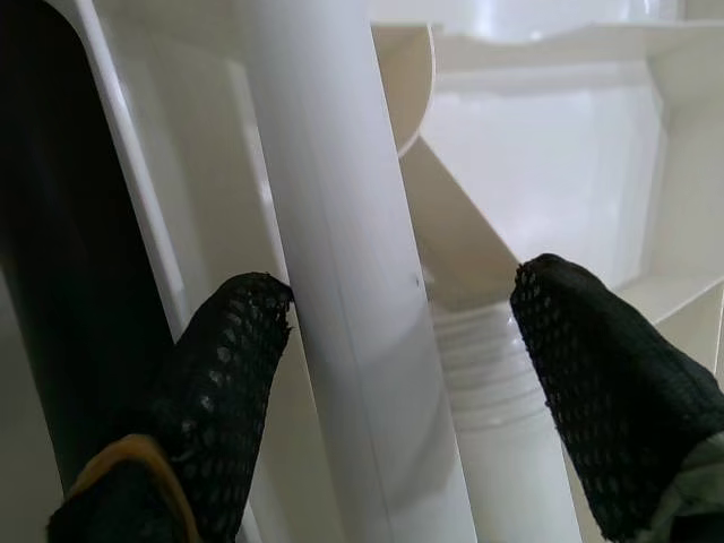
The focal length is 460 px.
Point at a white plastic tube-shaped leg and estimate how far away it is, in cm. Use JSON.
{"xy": [351, 253], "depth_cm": 8.0}
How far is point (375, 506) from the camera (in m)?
0.09
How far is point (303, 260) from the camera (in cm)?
8.1
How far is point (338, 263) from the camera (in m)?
0.08
